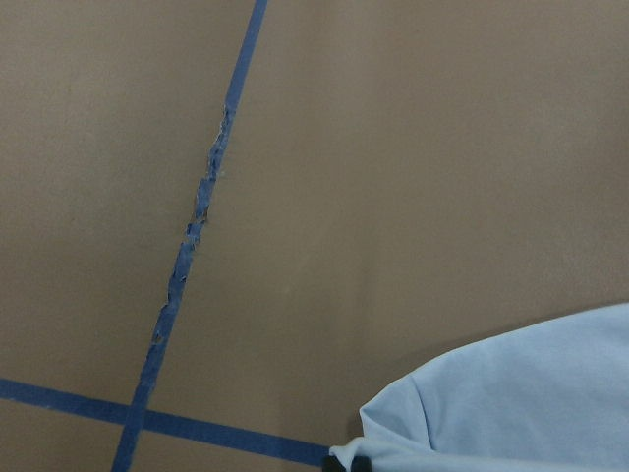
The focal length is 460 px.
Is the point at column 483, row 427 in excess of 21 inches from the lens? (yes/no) No.
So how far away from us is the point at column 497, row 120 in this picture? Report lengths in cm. 30.2 centimeters.
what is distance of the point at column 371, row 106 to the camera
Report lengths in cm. 31.2 centimeters.
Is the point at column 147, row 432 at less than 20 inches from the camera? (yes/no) Yes.
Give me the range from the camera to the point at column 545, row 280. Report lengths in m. 0.260 meters.
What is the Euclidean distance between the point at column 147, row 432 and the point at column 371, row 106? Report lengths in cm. 24.2 centimeters.
